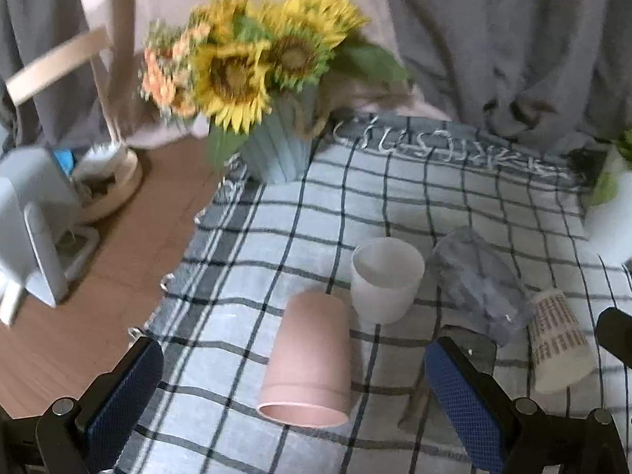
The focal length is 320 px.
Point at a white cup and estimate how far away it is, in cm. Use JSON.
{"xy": [386, 278], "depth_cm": 27.4}
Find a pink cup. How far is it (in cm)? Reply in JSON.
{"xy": [308, 365], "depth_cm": 22.6}
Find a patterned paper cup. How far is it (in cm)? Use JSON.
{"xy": [557, 348], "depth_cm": 20.8}
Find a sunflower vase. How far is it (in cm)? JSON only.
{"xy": [277, 145], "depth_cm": 40.2}
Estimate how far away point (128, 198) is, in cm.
48.9
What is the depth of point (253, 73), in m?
0.26
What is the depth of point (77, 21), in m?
0.43
